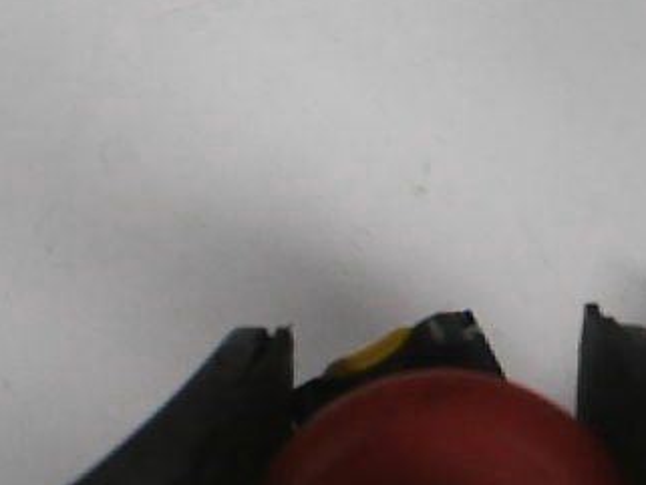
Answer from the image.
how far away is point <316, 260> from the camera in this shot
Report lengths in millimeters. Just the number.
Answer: 263
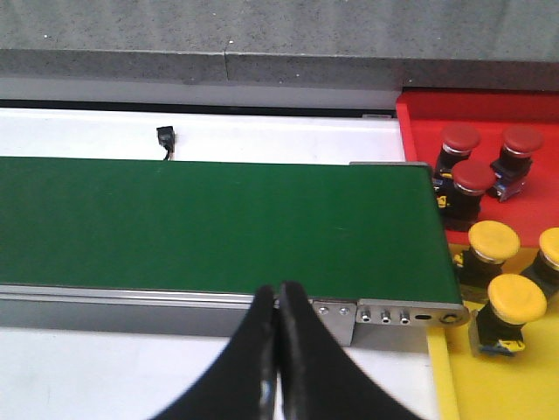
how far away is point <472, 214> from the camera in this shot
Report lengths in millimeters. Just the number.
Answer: 412
